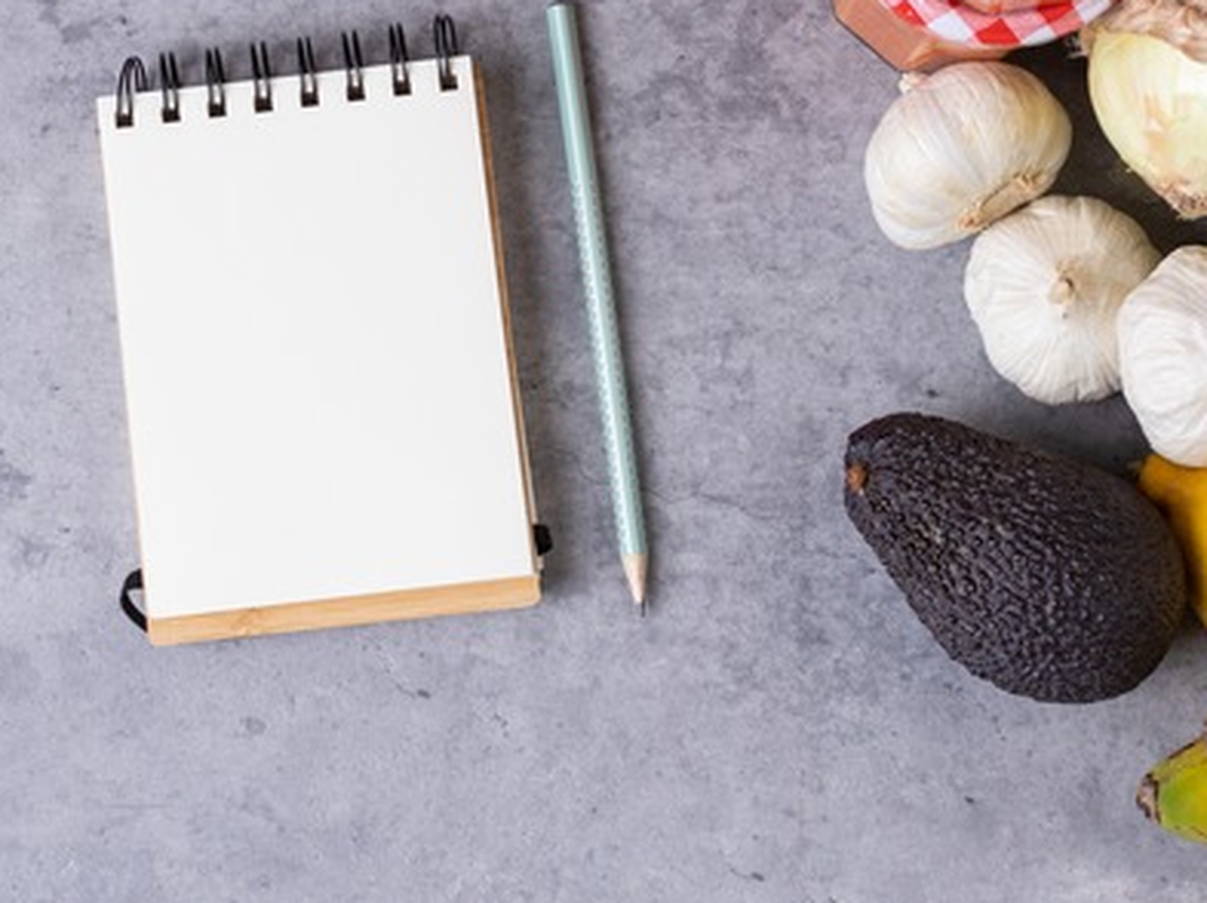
The span of the avocado from edge to edge is 2.5 inches.
The span of the pencil at (600, 296) from edge to edge is 0.3 inches.
The span of the spiral notebook from edge to edge is 4.4 inches.
If the pencil at (600, 296) and the avocado were placed side by side, the bigger would be the pencil.
Looking through the camera, the pencil at (600, 296) is about 36.5 inches away.
